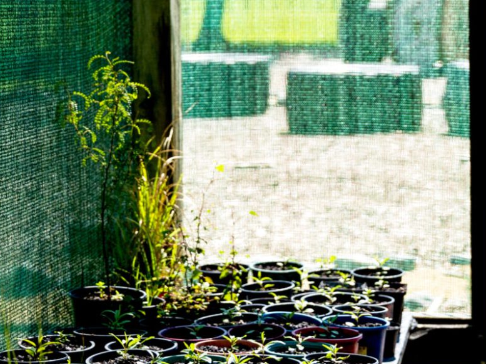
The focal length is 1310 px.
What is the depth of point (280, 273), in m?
4.082
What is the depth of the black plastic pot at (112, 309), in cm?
354.1
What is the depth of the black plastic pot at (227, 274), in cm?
407.0
